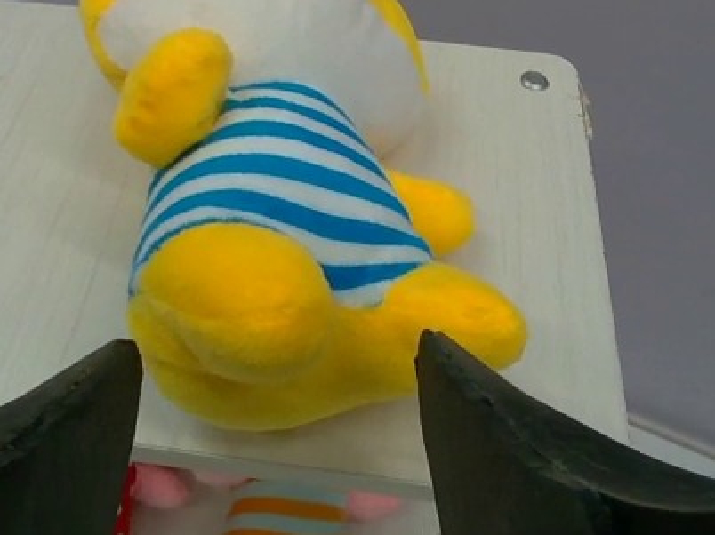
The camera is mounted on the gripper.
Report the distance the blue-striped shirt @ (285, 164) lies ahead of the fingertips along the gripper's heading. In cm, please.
4.2
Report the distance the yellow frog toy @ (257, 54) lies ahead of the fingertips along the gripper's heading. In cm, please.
7.5
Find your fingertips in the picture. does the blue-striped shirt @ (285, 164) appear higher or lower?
higher
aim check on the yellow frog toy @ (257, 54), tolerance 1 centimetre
no
